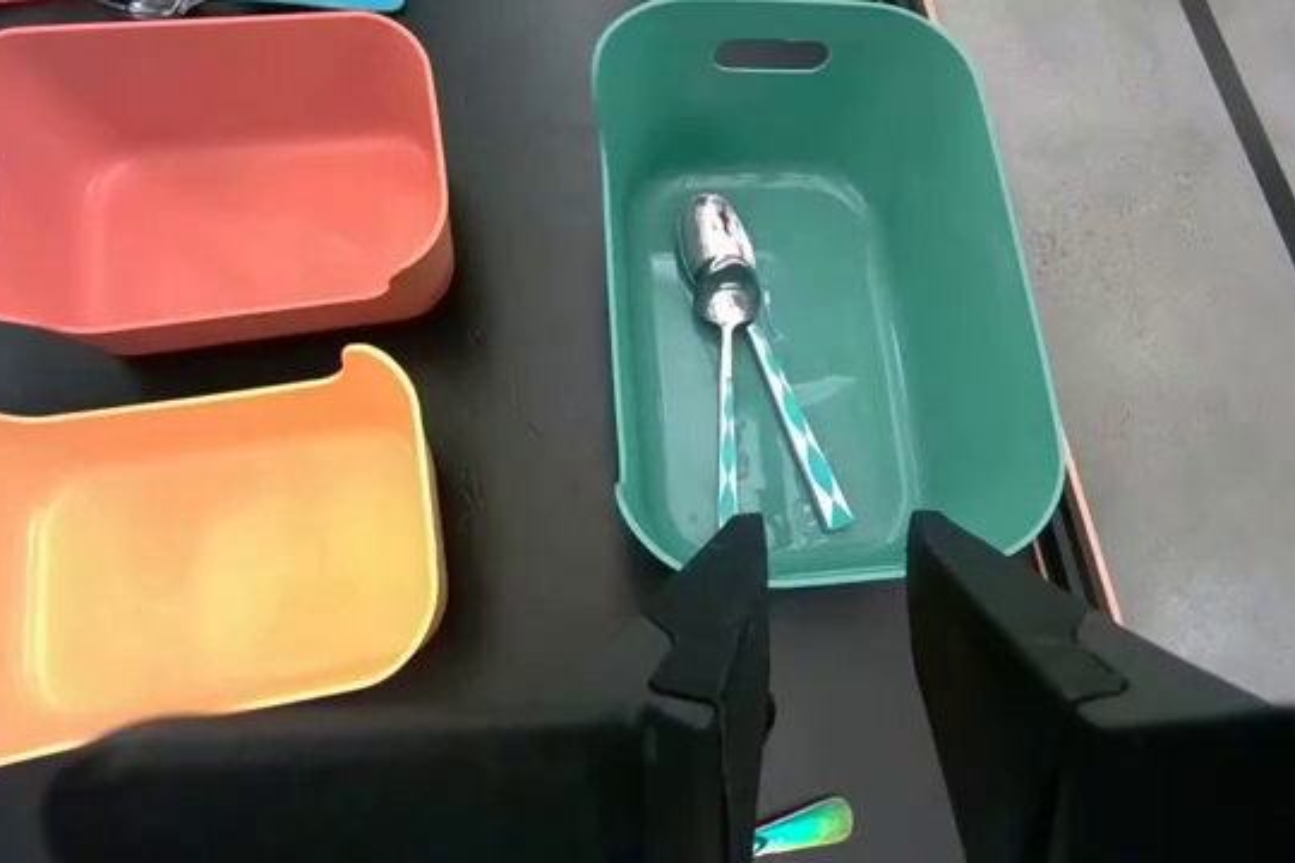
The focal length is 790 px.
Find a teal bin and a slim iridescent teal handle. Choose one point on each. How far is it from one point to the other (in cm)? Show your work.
Teal bin: pixel (821, 123), depth ≈ 45.3 cm
Slim iridescent teal handle: pixel (828, 492), depth ≈ 42.2 cm
Gap in the image plane ≈ 21.2 cm
Depth gap = 45.3 - 42.2 = 3.1 cm
Total distance = √(gap in the image plane² + depth gap²) = √(21.2² + 3.1²) = 21.4 cm
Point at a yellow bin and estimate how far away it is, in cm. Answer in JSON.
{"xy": [214, 535], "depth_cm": 37.4}
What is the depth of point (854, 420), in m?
0.443
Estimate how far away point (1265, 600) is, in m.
1.358
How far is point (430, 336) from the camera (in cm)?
42.4
